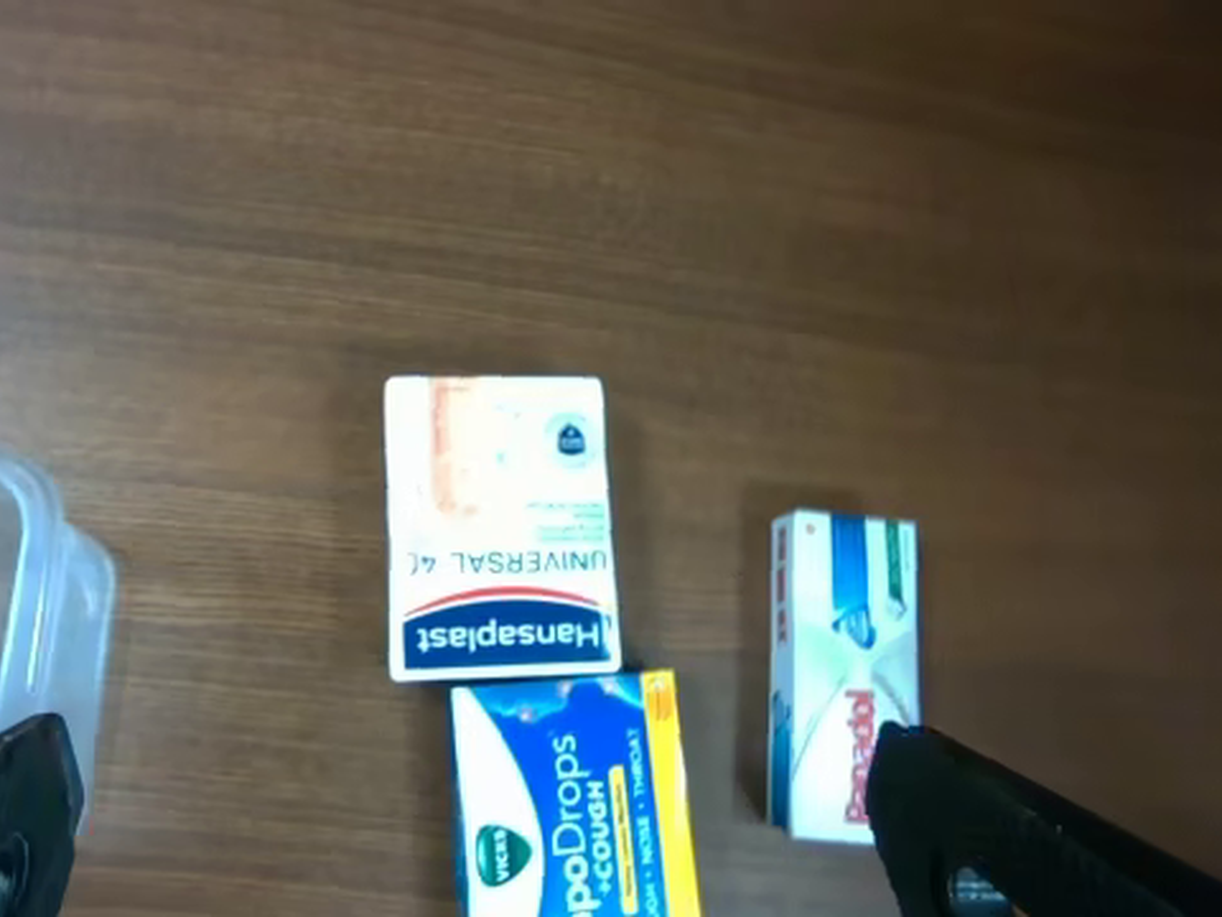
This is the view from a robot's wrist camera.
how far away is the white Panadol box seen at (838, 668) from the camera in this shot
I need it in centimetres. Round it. 31 cm.
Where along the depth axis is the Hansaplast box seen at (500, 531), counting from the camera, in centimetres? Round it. 29 cm.
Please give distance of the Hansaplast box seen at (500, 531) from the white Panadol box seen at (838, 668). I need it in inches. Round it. 5 in.
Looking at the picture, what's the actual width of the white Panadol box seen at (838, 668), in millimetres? 56 mm.
